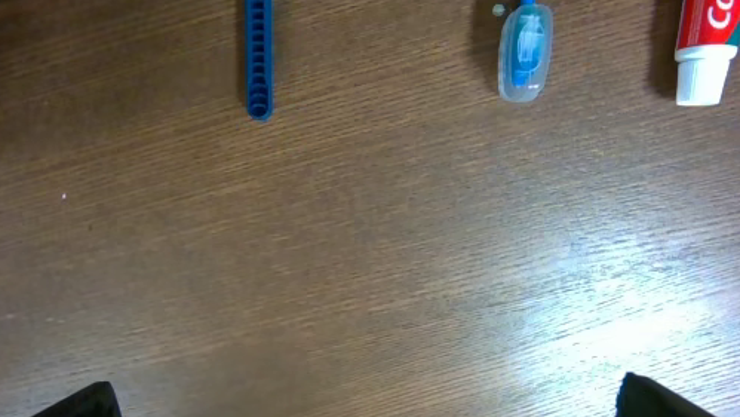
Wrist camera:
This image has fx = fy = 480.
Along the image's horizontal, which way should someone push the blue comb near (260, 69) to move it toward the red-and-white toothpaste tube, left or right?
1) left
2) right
2
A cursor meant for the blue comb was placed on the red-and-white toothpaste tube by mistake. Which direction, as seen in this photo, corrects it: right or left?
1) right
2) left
2
